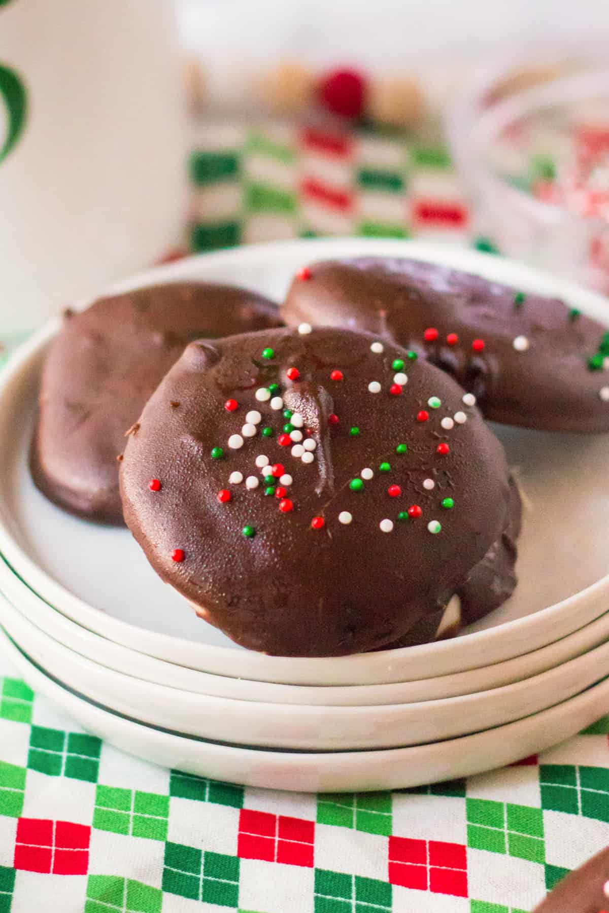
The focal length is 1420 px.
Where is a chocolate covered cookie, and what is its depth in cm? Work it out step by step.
Pixel: (320, 491)
Endpoints: (129, 439), (512, 546)
Apparent size = sqrt((512 - 129)^2 + (546 - 439)^2) = 398 px
Real size: about 6.3 cm
Distance from the camera = focal length * real size / apparent size = 1420 * 6.3 / 398 = 22.5 cm
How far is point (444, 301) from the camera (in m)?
0.258
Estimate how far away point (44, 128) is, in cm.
29.3
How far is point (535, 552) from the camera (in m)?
0.246
